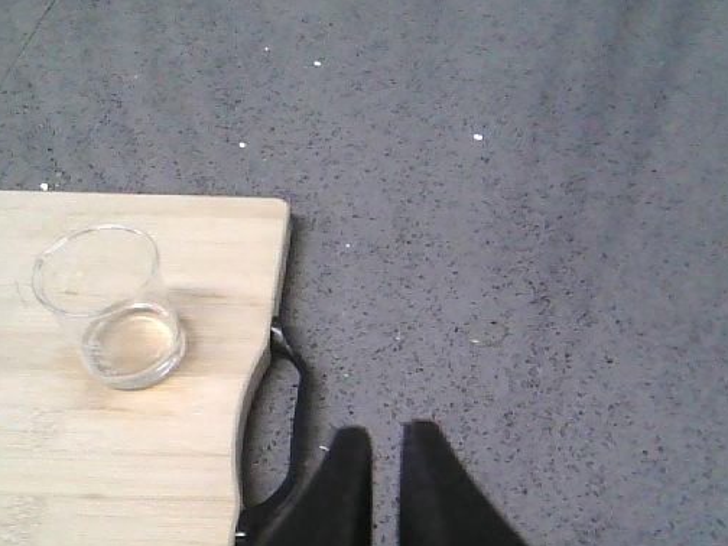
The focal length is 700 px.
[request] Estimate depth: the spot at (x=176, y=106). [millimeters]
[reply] 489mm
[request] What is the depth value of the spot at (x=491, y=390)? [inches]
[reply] 13.3in
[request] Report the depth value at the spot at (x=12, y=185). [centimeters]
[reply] 44.0cm
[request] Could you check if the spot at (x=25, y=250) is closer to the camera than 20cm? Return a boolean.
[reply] False
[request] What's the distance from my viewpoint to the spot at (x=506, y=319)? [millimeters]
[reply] 366mm
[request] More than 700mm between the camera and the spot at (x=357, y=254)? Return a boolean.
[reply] False
